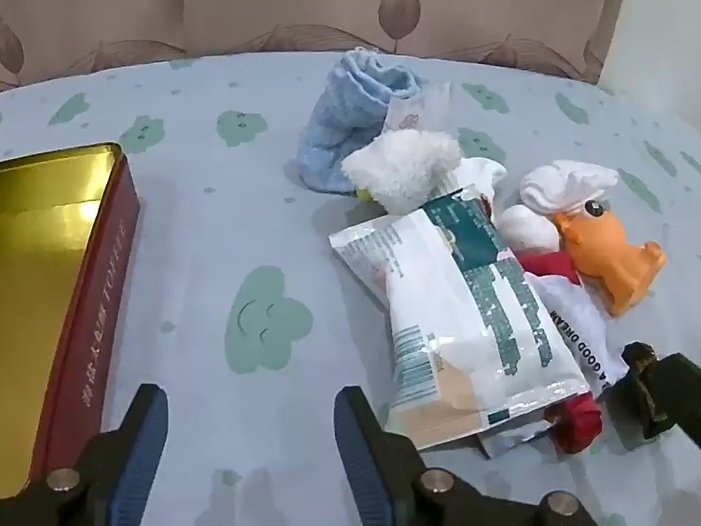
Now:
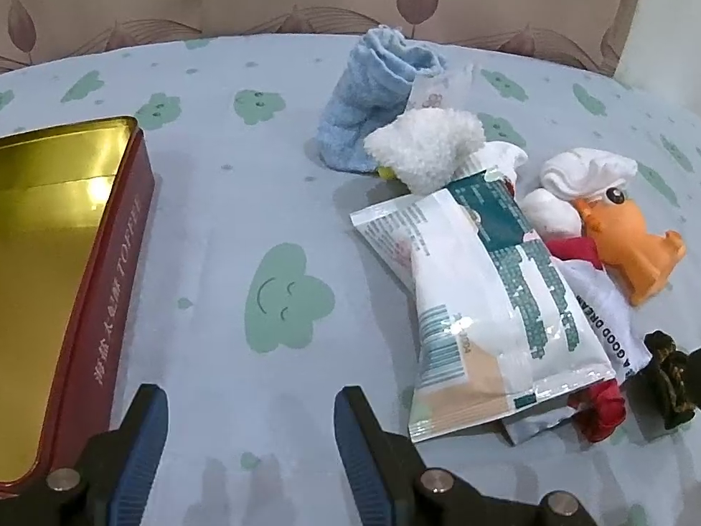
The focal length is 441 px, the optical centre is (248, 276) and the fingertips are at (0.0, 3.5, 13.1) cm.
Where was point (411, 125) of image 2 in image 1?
[386, 147]
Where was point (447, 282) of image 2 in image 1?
[421, 302]
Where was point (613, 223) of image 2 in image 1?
[591, 236]
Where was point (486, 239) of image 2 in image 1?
[460, 258]
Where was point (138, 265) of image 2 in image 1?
[124, 290]
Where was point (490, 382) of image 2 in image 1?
[462, 399]
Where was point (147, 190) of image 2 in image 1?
[132, 215]
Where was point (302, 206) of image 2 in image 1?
[282, 228]
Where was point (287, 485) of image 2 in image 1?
[276, 496]
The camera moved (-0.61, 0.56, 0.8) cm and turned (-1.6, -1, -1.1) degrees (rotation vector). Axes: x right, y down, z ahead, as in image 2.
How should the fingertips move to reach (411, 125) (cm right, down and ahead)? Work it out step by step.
In image 1: (386, 147)
Lens distortion: too large to triangulate
Estimated depth ≈ 21.6 cm
Right of the camera ≈ 8.8 cm
Down from the camera ≈ -8.2 cm
Offset = (right, down, depth) − fingertips = (8.8, -8.2, 21.6) − (0.0, 3.5, 13.1) = (8.8, -11.7, 8.5) cm
Would the fingertips close on that exact spot? no
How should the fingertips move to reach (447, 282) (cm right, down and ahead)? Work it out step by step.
In image 1: (421, 302)
Lens distortion: too large to triangulate
Estimated depth ≈ 17.6 cm
Right of the camera ≈ 8.6 cm
Down from the camera ≈ 0.2 cm
Offset = (right, down, depth) − fingertips = (8.6, 0.2, 17.6) − (0.0, 3.5, 13.1) = (8.6, -3.3, 4.5) cm
Would the fingertips close on that exact spot? no
